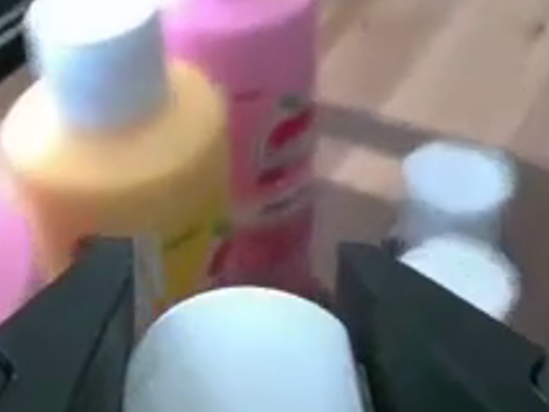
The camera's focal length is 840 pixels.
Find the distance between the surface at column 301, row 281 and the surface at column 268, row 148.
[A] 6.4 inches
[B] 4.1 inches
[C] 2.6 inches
C
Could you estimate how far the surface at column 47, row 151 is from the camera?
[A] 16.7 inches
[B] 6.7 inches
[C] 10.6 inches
B
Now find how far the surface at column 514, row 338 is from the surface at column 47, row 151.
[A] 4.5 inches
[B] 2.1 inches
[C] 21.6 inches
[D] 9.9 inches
A
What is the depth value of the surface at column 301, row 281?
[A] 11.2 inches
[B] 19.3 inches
A
